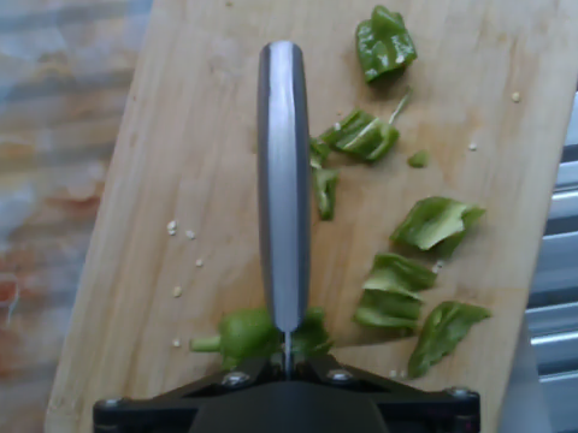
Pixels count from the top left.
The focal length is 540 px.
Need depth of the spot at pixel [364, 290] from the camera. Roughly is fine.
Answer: roughly 29 cm
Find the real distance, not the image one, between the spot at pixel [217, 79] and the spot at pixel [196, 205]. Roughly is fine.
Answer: roughly 7 cm
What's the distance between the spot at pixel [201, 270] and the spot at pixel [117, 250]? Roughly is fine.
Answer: roughly 5 cm
